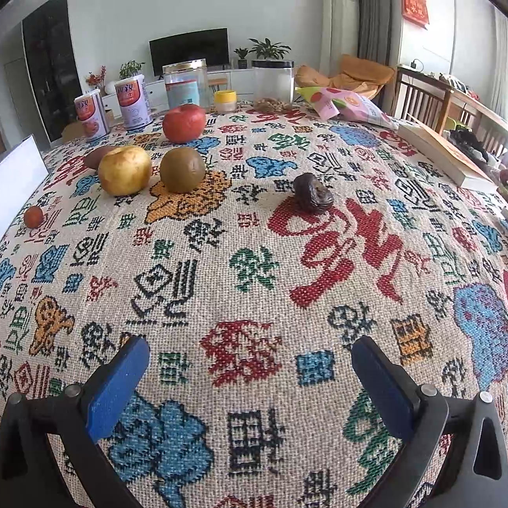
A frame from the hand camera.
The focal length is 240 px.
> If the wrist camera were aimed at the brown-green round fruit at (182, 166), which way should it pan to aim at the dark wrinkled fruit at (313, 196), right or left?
right
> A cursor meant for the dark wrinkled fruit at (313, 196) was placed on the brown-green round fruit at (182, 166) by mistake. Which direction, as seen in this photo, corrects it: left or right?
right
